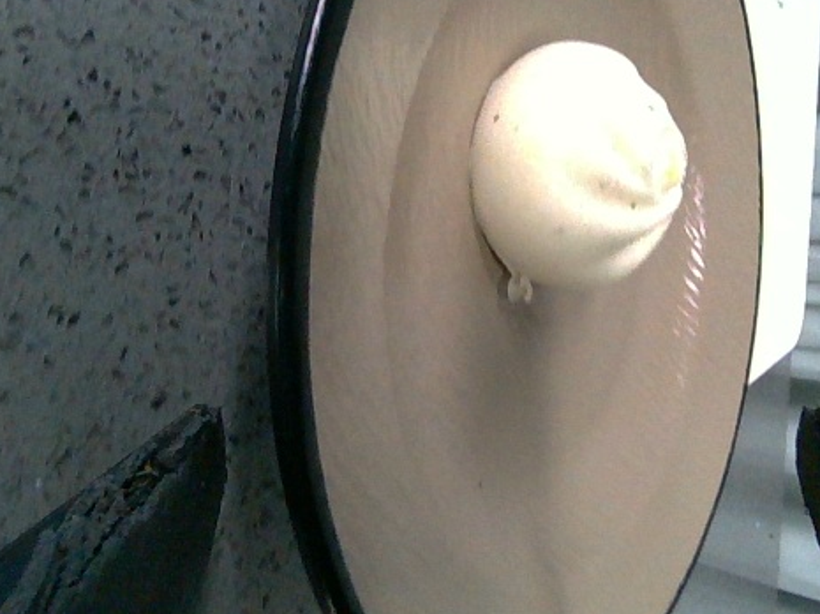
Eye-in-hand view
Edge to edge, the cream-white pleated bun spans 0.05m.
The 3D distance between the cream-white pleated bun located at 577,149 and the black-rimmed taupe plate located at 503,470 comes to 0.08m.
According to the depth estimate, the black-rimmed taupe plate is 0.18m from the camera.
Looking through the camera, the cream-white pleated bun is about 0.14m away.
